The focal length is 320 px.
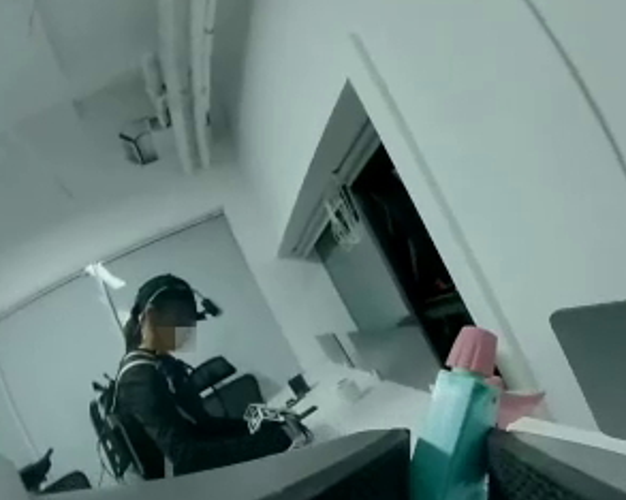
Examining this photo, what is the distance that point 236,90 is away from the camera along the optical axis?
2268 millimetres

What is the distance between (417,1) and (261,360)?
8.446 feet

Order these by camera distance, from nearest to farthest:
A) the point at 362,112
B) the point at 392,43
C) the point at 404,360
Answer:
the point at 392,43 < the point at 404,360 < the point at 362,112

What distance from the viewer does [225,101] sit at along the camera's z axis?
2.689 meters

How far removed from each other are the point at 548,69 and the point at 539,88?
0.126 ft

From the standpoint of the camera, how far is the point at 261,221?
9.555ft

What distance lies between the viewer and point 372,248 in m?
1.848

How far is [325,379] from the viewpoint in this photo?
1964mm

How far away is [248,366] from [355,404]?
5.269ft

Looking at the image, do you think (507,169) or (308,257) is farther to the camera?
(308,257)

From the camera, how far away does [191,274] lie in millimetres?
2717

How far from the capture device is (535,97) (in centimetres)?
45.3

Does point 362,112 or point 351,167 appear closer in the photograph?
point 362,112

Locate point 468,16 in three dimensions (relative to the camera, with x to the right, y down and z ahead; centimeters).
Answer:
(26.6, -47.9, 51.7)

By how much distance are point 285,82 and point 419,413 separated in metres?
1.410

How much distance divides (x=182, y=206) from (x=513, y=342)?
8.877ft

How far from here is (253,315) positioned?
2736 mm

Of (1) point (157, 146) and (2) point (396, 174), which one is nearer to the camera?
(2) point (396, 174)

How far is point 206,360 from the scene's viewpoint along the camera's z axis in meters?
2.579

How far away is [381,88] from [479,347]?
888 mm

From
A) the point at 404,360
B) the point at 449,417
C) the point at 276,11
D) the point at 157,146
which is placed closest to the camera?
the point at 449,417

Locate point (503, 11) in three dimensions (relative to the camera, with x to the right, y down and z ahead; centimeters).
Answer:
(30.2, -45.2, 44.6)

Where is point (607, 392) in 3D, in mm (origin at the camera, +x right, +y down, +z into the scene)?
(363, 192, 274)
